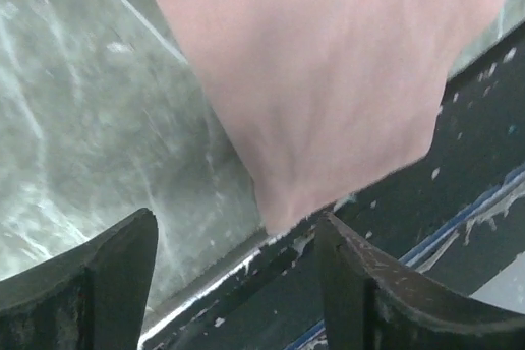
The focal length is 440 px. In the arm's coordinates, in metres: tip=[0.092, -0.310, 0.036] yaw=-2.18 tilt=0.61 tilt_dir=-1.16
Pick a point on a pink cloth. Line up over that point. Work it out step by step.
Pink cloth: pixel (327, 10)
Spot straight below the gripper: (216, 190)
Gap right in the picture ≈ 0.040 m
Gap up in the picture ≈ 0.065 m
Picture right, in the arm's axes = (cos(yaw), sin(yaw)) = (cos(-2.18), sin(-2.18)) = (-0.572, -0.820)
Picture up, in the arm's axes = (-sin(yaw), cos(yaw)) = (0.820, -0.572)
Move = gap right × picture right + gap up × picture up = 0.040 × (-0.572, -0.820) + 0.065 × (0.820, -0.572) = (0.030, -0.070) m
Goal = tip + move = (0.092, -0.310) + (0.030, -0.070) = (0.122, -0.380) m
Distance to move = √(0.030² + (-0.070)²) = 0.076 m
Lined up to begin with (within 0.02 m)? 0.076 ≥ 0.02, so no
